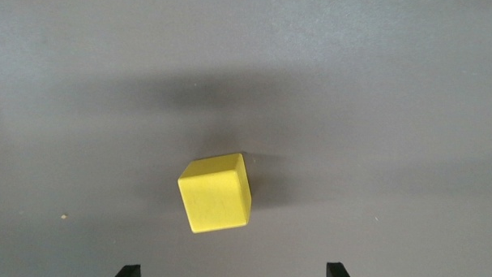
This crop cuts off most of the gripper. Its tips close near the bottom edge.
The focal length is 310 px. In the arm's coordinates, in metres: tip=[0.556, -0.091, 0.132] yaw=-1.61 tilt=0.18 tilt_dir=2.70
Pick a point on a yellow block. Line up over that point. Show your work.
Yellow block: pixel (214, 186)
Going straight down, the gripper lands at: (252, 176)
Error right in the image ≈ -0.028 m
Error up in the image ≈ 0.008 m (as if seen from straight overhead; perspective puts the point's pixel below the landing spot)
Image right, in the arm's axes = (cos(yaw), sin(yaw)) = (cos(-1.61), sin(-1.61)) = (-0.039, -0.999)
Image up, in the arm's axes = (-sin(yaw), cos(yaw)) = (0.999, -0.039)
Move = error right × image right + error up × image up = -0.028 × (-0.039, -0.999) + 0.008 × (0.999, -0.039) = (0.009, 0.028) m
Target = tip + move = (0.556, -0.091) + (0.009, 0.028) = (0.565, -0.063) m
Distance to move = √(0.009² + 0.028²) = 0.029 m
Lined up before the move (within 0.02 m)? 0.029 ≥ 0.02, so no
